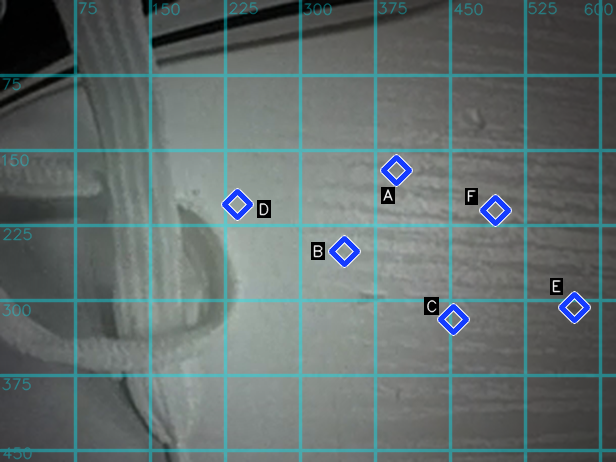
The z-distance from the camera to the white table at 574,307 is 11.3 centimeters.
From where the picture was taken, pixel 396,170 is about 11.3 centimeters away.
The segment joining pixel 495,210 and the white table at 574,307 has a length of 2.2 centimeters.
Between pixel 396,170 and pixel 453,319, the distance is 2.6 centimeters.
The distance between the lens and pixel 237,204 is 11.1 centimeters.
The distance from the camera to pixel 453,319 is 11.2 centimeters.
